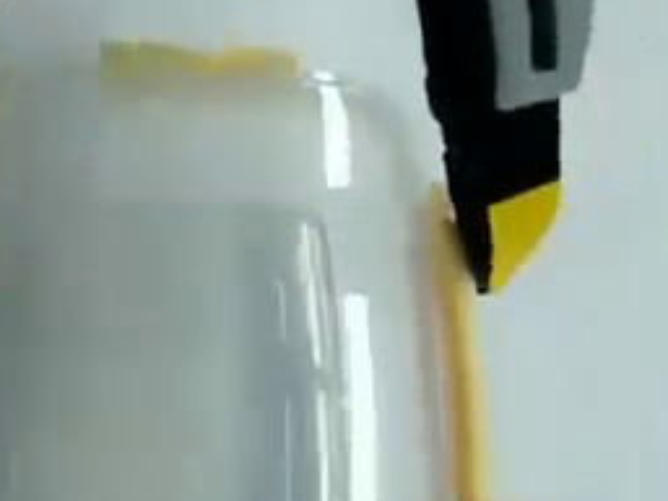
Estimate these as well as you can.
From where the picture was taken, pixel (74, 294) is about 16.6 cm away.
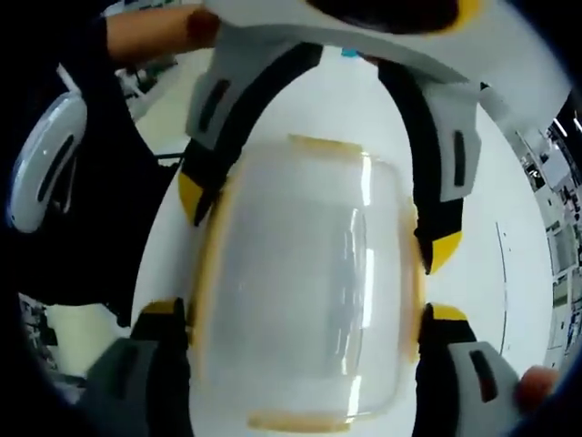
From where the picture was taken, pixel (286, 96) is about 30.8 cm away.
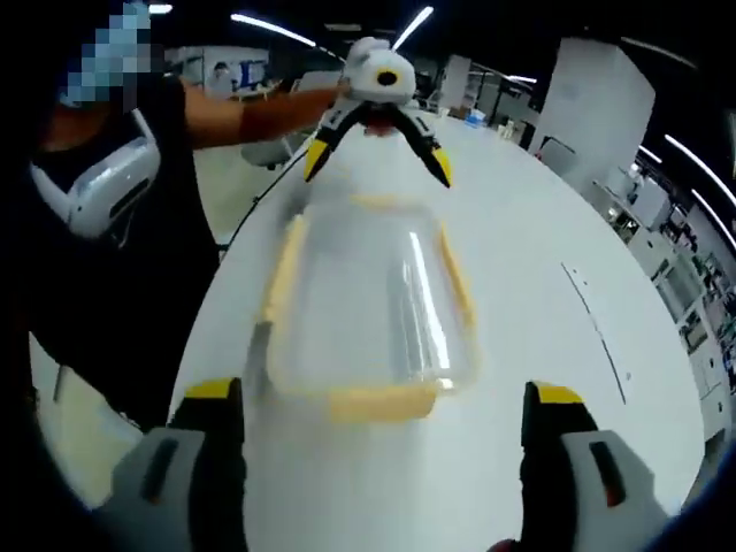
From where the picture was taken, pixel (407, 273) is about 30.5 cm away.
